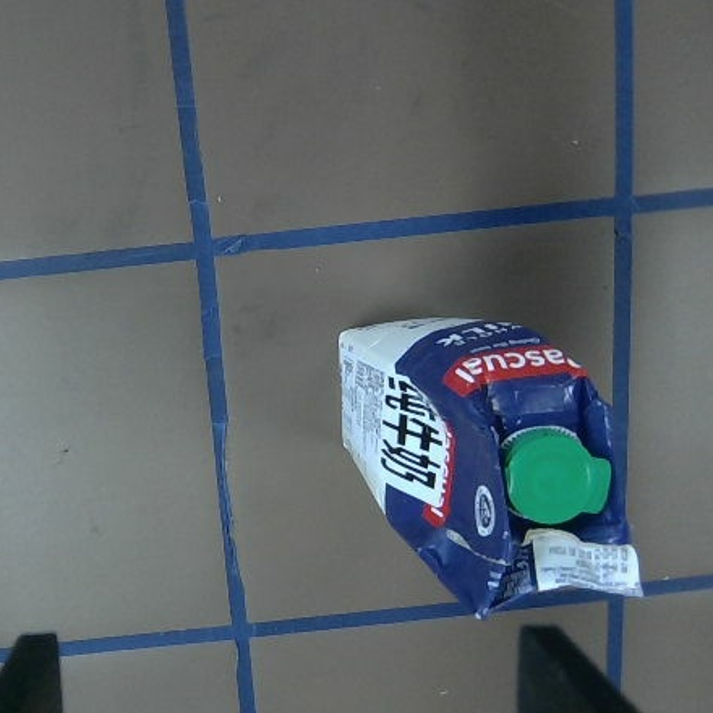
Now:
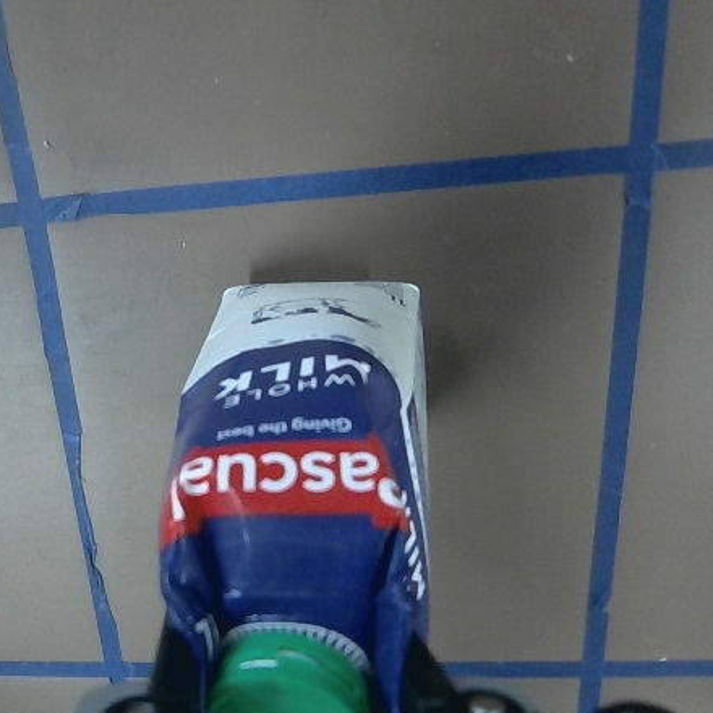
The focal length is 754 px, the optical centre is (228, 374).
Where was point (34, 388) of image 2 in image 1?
[193, 386]
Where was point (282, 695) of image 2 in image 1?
moved
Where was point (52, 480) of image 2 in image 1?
[200, 463]
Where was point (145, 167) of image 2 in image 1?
[290, 215]
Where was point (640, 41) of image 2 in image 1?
[617, 131]
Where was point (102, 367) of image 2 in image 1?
[248, 366]
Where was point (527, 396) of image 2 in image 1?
hidden
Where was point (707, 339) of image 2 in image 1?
[674, 328]
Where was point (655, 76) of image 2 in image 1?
[628, 154]
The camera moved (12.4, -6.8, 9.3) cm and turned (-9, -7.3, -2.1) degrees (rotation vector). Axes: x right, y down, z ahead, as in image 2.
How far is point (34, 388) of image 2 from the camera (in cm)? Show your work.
Match in image 1: (193, 386)
Lens distortion: small
Corrected for the turn = (193, 386) rotated by (9, 7.3, 2.1) degrees = (291, 267)
Parallax in x = 291 - 34 = 257 px
Pixels from centre = 291 - 228 = 63 px
Depth = (focal length * move right - pixels from centre * move ahead) / parallax = (754 * 12.4 - 63 * 9.3) / 257 = (9349.6 - 585.9) / 257 = 8763.7 / 257 = 34.1 cm
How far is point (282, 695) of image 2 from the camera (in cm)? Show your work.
Match in image 1: it moved, so can't triangulate
Estimated depth ≈ 12.2 cm
